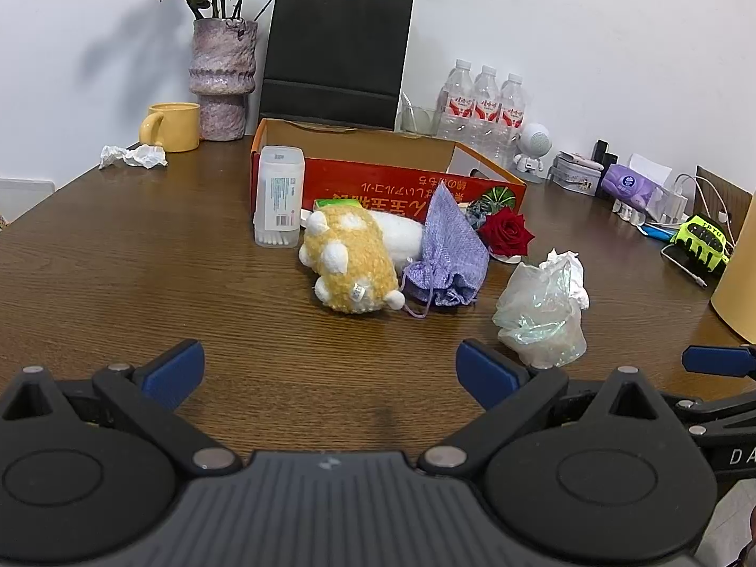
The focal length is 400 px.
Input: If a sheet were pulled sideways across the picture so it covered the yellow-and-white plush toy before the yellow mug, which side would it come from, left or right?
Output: right
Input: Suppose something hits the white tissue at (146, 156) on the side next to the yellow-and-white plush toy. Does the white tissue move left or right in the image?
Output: left
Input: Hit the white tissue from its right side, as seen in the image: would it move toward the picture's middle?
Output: no
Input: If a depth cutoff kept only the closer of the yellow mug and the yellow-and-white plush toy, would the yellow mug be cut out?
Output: yes
